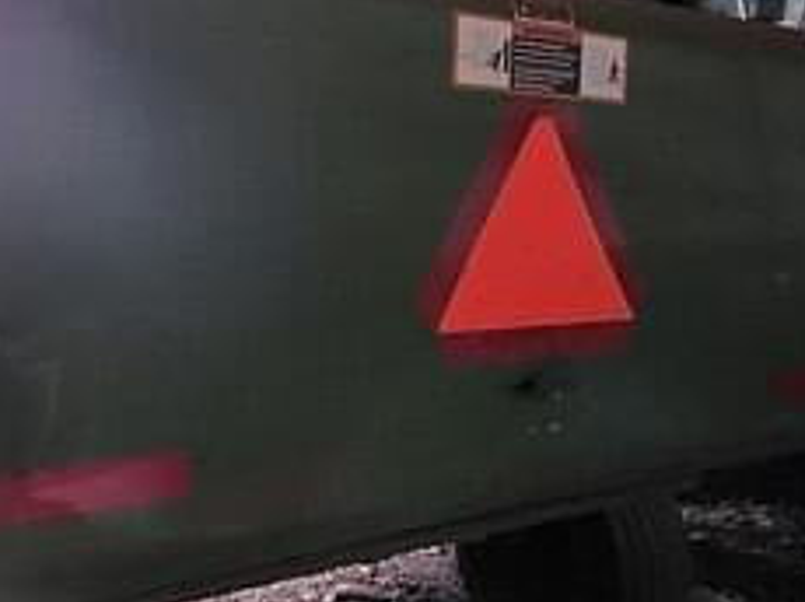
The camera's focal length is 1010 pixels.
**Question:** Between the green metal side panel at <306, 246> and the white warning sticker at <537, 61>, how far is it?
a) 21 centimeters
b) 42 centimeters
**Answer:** b) 42 centimeters

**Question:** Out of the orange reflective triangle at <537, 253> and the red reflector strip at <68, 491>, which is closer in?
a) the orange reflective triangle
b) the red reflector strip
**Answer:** b) the red reflector strip

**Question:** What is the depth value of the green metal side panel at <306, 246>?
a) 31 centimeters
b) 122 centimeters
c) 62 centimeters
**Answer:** b) 122 centimeters

